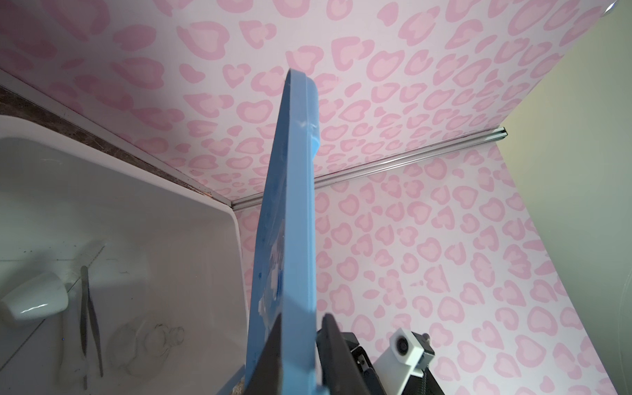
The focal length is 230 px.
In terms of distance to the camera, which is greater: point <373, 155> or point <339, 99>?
Point <373, 155>

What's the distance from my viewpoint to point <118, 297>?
34.2 centimetres

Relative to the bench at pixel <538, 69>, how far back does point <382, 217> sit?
Bench not visible

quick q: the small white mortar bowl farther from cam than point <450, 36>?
No

